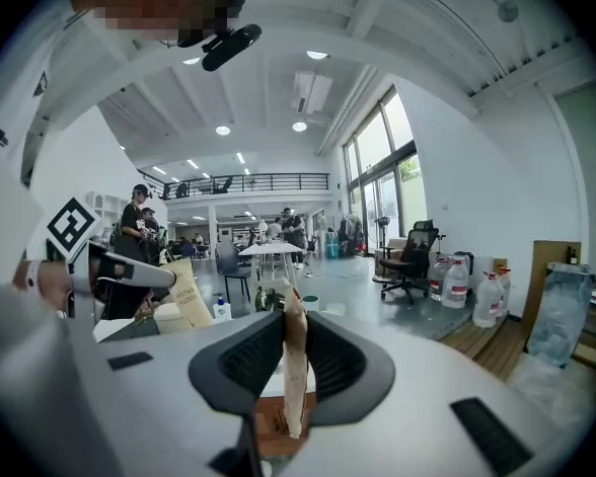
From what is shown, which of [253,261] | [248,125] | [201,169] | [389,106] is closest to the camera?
[253,261]

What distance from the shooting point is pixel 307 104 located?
149.53 inches

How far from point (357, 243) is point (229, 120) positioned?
6375mm

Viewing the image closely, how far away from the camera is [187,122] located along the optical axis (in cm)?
417.7

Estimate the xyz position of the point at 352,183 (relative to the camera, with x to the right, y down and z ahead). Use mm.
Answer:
(1845, -1870, 4895)

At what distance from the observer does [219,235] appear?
161.74 inches

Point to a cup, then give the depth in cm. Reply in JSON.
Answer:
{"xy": [311, 303], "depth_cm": 63.1}

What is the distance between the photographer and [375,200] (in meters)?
3.88

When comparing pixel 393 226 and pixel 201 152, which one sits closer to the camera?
pixel 393 226

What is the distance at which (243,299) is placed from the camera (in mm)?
2025

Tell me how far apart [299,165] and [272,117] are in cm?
218.1

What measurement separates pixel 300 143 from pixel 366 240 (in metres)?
4.64

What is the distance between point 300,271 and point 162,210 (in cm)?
453.3

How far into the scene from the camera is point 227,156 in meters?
5.85

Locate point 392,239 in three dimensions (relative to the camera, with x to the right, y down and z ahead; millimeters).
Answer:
(1971, 21, 2887)

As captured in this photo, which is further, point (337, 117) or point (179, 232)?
point (179, 232)

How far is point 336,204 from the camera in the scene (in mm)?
5741

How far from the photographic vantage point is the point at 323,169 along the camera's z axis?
621.6 centimetres
